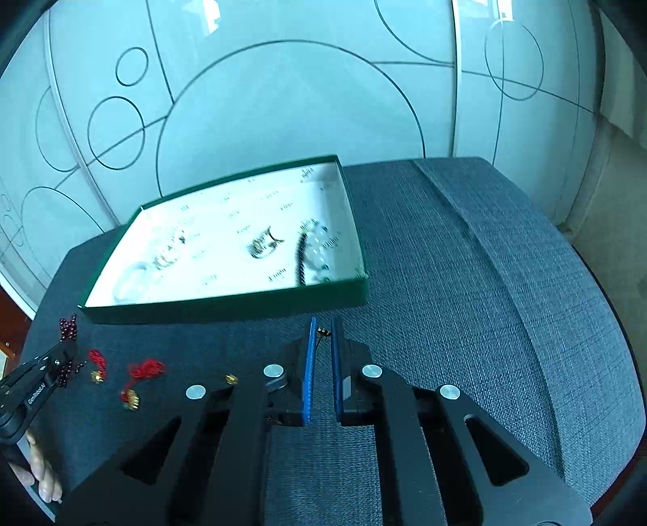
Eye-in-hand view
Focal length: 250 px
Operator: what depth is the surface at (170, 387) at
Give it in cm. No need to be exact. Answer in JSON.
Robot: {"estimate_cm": 16}
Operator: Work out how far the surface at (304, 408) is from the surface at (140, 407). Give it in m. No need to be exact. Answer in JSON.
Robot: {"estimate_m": 0.19}
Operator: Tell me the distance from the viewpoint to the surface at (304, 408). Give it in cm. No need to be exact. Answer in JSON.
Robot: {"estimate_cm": 6}
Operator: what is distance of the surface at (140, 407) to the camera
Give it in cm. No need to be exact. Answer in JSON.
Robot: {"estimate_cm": 14}
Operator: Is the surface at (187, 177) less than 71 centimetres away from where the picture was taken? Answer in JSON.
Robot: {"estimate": true}
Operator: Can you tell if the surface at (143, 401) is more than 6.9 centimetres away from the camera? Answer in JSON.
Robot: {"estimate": true}
